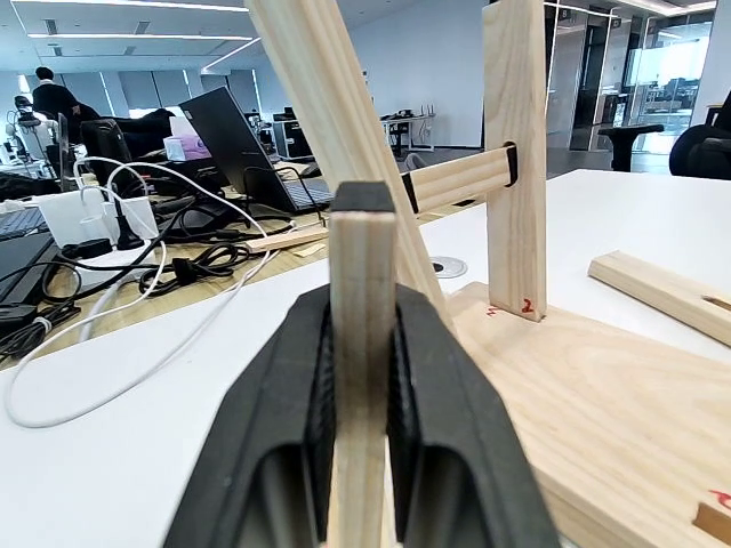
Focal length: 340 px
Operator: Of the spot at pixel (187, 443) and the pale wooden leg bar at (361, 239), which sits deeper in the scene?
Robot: It would be the spot at pixel (187, 443).
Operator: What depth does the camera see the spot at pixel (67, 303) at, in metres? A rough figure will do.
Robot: That's 0.40 m.
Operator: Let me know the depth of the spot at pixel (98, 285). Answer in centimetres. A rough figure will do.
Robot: Maybe 43 cm.
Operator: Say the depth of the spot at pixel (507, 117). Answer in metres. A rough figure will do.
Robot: That's 0.22 m.
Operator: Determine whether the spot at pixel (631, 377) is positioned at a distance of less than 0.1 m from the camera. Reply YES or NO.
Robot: NO
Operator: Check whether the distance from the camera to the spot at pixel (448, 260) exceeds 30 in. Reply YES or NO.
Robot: NO
